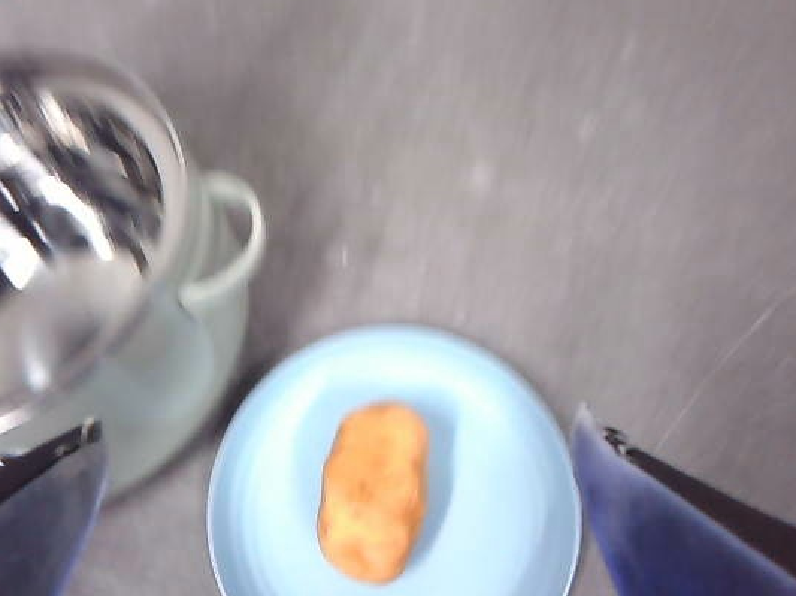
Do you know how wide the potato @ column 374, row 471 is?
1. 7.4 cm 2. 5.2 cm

2.

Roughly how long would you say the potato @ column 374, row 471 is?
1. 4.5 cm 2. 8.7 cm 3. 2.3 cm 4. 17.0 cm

2.

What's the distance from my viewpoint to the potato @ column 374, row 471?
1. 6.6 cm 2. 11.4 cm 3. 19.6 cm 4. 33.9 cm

4.

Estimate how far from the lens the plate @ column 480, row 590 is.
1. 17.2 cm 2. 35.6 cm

2.

